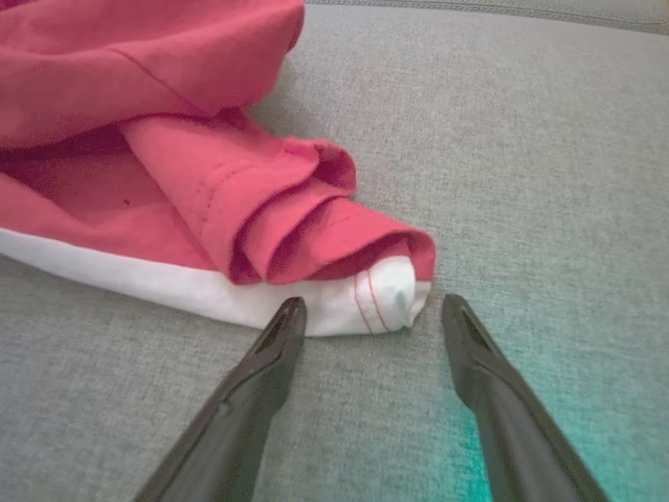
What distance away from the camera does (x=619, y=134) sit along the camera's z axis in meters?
0.153

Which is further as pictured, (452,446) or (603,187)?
(603,187)

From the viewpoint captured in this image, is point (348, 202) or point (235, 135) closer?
point (348, 202)

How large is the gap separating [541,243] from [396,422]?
81 millimetres

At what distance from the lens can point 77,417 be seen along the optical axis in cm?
10.1

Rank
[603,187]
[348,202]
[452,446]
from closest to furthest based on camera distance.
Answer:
[452,446] < [348,202] < [603,187]

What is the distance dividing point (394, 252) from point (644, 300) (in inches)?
3.40

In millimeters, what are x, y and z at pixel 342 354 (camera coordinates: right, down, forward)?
(2, 31, 103)

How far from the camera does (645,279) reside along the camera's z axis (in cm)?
10.6

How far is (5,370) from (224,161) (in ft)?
0.315

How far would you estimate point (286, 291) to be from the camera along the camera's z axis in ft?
0.360

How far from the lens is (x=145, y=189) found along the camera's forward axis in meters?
0.138

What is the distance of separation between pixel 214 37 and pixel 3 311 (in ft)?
0.381

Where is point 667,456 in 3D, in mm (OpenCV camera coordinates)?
(90, 56, 78)

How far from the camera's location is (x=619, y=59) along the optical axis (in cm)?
20.9

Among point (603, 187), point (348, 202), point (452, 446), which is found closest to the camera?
point (452, 446)

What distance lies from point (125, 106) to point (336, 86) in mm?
102

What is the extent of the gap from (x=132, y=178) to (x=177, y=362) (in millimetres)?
76

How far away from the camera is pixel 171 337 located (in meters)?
0.111

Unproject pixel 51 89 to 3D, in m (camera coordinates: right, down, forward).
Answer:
(-0.084, -0.048, 0.111)

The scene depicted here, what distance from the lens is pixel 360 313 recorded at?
101mm

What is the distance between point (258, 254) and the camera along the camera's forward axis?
97mm

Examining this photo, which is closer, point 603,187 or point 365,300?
point 365,300
